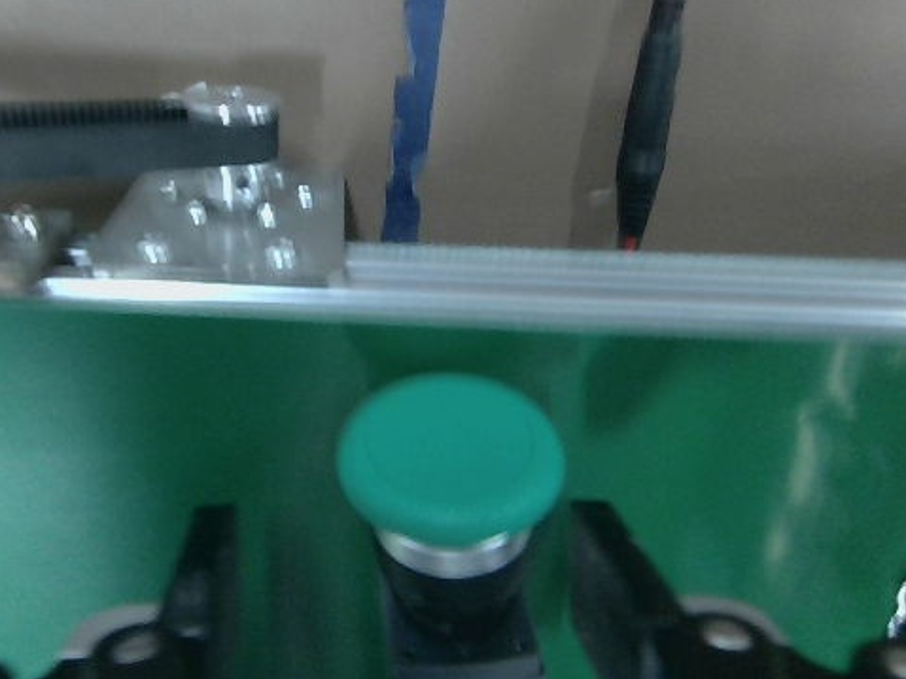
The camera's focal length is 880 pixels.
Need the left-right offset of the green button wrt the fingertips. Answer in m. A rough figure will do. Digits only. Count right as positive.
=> 0.01
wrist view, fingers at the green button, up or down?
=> up
